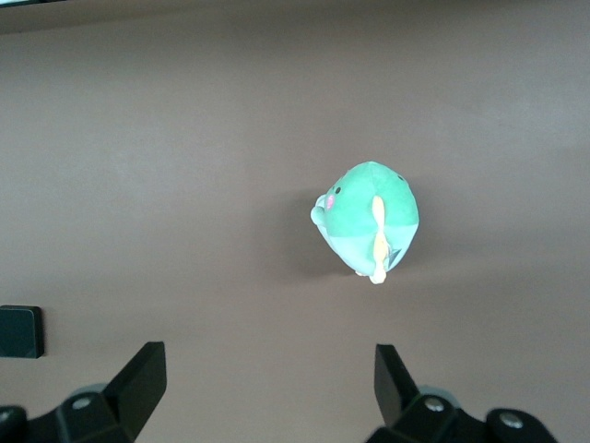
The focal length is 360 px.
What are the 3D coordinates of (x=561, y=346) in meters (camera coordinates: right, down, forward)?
(0.413, 0.193, 0.552)

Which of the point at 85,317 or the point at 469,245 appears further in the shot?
the point at 85,317

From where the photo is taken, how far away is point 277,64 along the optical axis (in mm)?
529

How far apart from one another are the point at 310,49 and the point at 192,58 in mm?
177

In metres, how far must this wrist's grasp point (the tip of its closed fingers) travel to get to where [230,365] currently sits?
0.459

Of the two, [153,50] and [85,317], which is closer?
[153,50]

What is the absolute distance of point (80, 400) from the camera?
0.107m

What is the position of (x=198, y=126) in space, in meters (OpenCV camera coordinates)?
(-0.150, -0.146, 0.542)

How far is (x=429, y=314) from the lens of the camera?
55.6 centimetres

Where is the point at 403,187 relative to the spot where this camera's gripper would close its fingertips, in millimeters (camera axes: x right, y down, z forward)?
(124, -97, 216)

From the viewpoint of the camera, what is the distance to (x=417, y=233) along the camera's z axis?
545 mm

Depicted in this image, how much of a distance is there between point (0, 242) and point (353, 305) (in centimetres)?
57.8

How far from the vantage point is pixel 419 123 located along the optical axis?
20.80 inches

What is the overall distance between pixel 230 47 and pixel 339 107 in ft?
0.607

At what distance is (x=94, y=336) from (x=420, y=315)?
0.530 metres

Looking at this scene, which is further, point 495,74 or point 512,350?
point 512,350

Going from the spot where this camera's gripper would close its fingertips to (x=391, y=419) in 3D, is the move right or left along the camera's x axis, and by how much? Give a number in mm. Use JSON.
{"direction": "right", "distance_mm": 44}

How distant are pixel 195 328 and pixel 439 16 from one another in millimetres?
601

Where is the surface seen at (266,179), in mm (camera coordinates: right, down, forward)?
(-46, -66, 546)

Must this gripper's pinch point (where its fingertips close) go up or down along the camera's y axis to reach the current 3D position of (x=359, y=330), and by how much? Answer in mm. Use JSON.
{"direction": "down", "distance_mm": 111}

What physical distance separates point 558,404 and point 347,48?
0.643m

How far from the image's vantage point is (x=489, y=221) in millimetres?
538

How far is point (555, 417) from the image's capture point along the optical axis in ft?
1.847

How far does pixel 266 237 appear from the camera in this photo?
55.5cm

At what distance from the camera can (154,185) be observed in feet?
1.817
